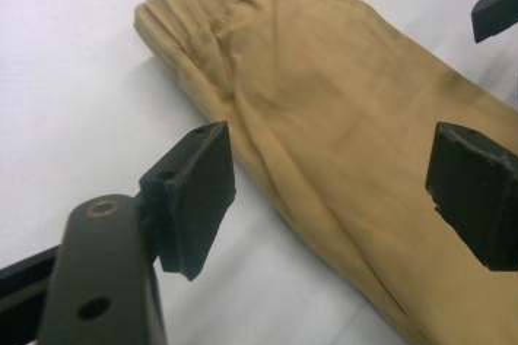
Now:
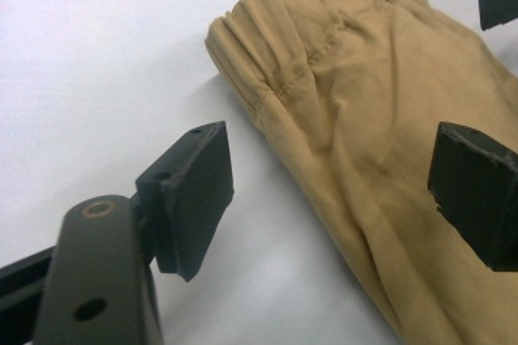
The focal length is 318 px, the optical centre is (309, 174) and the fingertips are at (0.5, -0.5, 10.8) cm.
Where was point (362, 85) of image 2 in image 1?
[250, 41]
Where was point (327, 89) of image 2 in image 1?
[227, 49]
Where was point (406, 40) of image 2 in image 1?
[285, 5]
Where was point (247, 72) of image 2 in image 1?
[165, 42]
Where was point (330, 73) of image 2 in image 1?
[227, 36]
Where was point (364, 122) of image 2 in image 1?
[254, 68]
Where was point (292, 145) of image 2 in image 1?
[203, 94]
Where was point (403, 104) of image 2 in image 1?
[282, 52]
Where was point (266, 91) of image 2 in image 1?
[181, 55]
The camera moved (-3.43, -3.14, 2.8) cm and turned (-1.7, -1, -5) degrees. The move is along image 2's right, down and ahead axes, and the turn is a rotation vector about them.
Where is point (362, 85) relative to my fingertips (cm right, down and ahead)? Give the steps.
Match in image 1: (250, 41)
Lens distortion: small
With the camera's turn undone = (250, 41) rotated by (1.7, 1, 5) degrees = (267, 26)
Shift in x = 267 - 362 = -95 px
Pixels from centre = 267 - 309 = -42 px
Depth = (focal length * move right - pixels from centre * move ahead) / shift = (318 * (-3.43) - (-42) * 2.8) / (-95) = (-1090.74 - (-117.6)) / (-95) = -973.14 / (-95) = 10.2 cm
Right of the camera = (x - centre x) * depth / focal length = (362 - 309) * 10.2 / 318 = 1.7 cm
Down from the camera = (y - centre y) * depth / focal length = (85 - 174) * 10.2 / 318 = -2.9 cm
From the fingertips = (right, down, depth) - fingertips = (1.7, -2.9, 10.2) - (0.5, -0.5, 10.8) = (1.2, -2.4, -0.6) cm
Between the fingers? no
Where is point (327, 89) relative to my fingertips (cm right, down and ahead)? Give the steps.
Match in image 1: (227, 49)
Lens distortion: small
With the camera's turn undone = (227, 49) rotated by (1.7, 1, 5) degrees = (244, 32)
Shift in x = 244 - 327 = -83 px
Pixels from centre = 244 - 309 = -65 px
Depth = (focal length * move right - pixels from centre * move ahead) / shift = (318 * (-3.43) - (-65) * 2.8) / (-83) = (-1090.74 - (-182)) / (-83) = -908.74 / (-83) = 10.9 cm
Right of the camera = (x - centre x) * depth / focal length = (327 - 309) * 10.9 / 318 = 0.6 cm
Down from the camera = (y - centre y) * depth / focal length = (89 - 174) * 10.9 / 318 = -2.9 cm
From the fingertips = (right, down, depth) - fingertips = (0.6, -2.9, 10.9) - (0.5, -0.5, 10.8) = (0.1, -2.4, 0.1) cm
Between the fingers? no
